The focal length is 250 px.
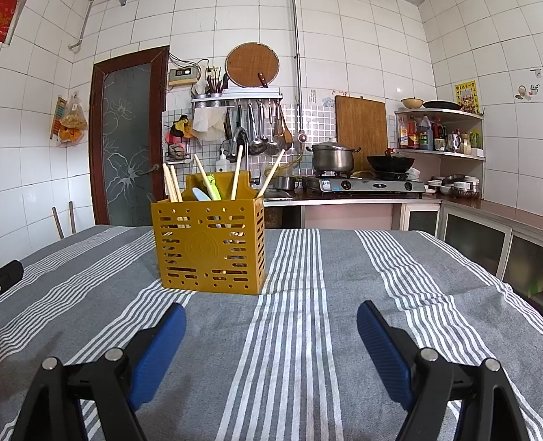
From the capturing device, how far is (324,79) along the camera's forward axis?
5.248ft

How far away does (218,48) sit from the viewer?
1451mm

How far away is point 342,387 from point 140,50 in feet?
6.980

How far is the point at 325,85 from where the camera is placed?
5.282 ft

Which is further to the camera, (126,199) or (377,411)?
(126,199)

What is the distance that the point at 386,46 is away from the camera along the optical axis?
1.591 meters

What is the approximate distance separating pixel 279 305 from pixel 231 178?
20.2 centimetres

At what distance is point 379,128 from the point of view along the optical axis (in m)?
1.701

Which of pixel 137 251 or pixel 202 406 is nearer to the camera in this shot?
pixel 202 406

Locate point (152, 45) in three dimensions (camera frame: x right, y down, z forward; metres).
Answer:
(-0.873, -1.321, 1.365)

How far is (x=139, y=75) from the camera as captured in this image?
4.668 ft

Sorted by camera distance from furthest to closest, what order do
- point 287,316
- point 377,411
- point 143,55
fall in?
point 143,55 → point 287,316 → point 377,411

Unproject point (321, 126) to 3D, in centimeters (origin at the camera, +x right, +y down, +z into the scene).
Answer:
(35.5, -66.6, 166.6)

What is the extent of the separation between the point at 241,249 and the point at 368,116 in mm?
1762

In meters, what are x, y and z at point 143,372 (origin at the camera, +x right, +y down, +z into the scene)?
(-0.042, 0.048, 0.062)

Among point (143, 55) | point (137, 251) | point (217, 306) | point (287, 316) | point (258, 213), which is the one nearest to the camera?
point (287, 316)

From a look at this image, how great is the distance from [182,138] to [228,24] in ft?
3.158

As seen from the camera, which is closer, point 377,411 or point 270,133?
point 377,411

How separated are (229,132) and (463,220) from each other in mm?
1534

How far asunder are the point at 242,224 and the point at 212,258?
0.064 m

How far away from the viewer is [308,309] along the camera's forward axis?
284mm

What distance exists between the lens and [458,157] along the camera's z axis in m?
1.480

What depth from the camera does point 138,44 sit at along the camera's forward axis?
1341 millimetres
